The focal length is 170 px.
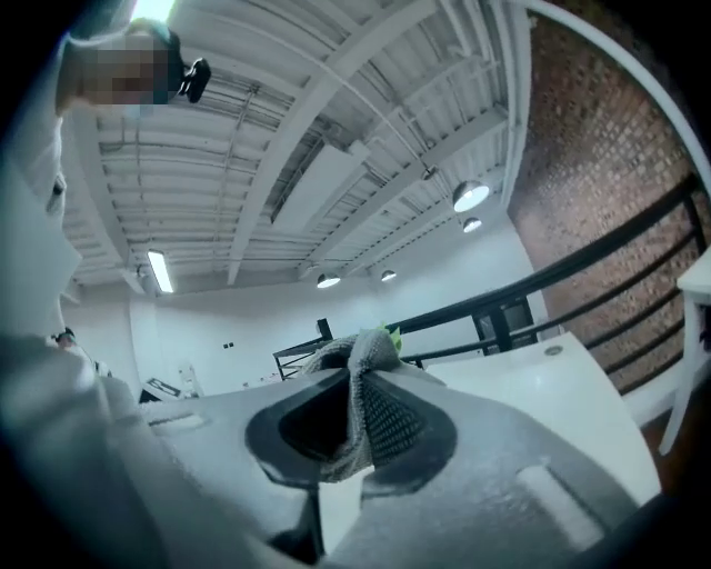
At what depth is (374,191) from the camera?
2.657m

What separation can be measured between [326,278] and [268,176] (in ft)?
7.044

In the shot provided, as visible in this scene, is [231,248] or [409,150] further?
[231,248]

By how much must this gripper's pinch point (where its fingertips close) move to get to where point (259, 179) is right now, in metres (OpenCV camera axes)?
(-1.039, -1.154, 1.343)

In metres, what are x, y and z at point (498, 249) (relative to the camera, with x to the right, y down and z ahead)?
(4.178, -1.023, 4.109)

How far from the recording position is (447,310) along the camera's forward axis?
0.802 meters

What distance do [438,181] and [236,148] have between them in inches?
130.73

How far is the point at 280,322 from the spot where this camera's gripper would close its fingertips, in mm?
4160

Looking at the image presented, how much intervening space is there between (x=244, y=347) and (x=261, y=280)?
1.578 meters

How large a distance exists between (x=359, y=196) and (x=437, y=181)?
1611mm

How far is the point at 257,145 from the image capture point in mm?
1231

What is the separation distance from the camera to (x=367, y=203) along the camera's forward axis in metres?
2.814

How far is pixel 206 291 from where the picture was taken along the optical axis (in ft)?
9.000

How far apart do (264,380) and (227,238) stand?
286.9 centimetres

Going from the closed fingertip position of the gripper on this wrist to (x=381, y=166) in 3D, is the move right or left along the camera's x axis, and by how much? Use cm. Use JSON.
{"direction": "right", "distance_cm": 34.0}

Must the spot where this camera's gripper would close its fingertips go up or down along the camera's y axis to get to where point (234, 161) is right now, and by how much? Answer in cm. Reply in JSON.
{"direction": "up", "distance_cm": 132.0}

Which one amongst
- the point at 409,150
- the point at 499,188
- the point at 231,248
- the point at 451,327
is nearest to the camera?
the point at 409,150

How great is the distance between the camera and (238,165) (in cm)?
132.9

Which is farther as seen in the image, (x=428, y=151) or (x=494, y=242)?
(x=494, y=242)

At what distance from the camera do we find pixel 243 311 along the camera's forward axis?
126.68 inches

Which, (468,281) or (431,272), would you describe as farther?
(431,272)

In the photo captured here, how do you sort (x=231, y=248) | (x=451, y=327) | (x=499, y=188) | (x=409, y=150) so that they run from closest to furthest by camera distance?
(x=409, y=150)
(x=231, y=248)
(x=499, y=188)
(x=451, y=327)

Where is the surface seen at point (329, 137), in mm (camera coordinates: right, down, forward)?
(-294, -1478, 1360)

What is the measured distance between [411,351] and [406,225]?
15.057 ft

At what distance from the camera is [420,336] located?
5816mm

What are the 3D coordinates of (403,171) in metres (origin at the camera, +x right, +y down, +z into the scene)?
(0.713, -1.764, 2.305)

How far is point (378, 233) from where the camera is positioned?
4402 mm
